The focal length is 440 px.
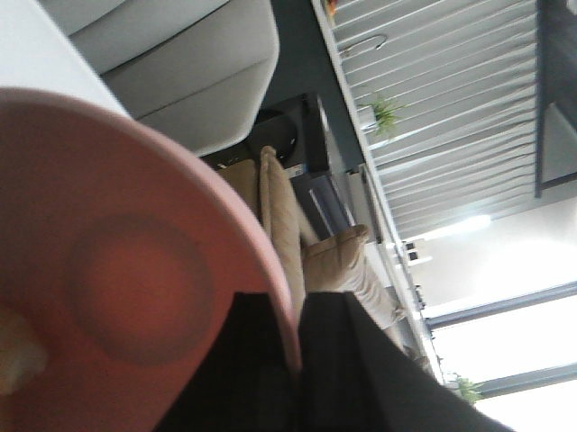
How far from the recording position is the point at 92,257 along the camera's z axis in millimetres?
151

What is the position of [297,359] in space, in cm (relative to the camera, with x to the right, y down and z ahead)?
(0.2, 3.0, 8.6)

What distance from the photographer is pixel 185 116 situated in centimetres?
103.1

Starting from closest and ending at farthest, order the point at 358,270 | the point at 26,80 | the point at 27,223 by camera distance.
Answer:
the point at 27,223 → the point at 26,80 → the point at 358,270

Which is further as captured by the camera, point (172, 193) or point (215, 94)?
point (215, 94)

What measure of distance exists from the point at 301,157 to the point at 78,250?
1.80 m

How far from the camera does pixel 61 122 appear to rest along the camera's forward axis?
0.12 meters

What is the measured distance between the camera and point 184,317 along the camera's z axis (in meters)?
0.15

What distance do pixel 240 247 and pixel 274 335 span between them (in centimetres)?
4.7

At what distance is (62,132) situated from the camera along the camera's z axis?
0.12 meters

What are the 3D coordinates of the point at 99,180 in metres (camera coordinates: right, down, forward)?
(-0.056, -0.008, 0.134)

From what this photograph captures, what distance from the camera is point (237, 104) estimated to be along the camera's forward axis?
1023 millimetres

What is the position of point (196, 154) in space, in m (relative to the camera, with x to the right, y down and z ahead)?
(-0.205, -0.117, 1.018)

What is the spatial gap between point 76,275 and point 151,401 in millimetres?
50

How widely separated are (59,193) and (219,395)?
0.09 meters

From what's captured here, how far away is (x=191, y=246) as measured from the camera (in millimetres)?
143

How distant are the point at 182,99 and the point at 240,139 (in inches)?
6.53

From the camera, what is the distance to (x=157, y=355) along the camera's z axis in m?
0.15

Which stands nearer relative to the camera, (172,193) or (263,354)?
(263,354)

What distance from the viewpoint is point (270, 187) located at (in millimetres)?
1572

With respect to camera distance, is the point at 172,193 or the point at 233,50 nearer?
the point at 172,193

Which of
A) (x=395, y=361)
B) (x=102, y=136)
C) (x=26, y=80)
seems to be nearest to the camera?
(x=395, y=361)

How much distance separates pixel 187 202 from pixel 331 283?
59.86 inches
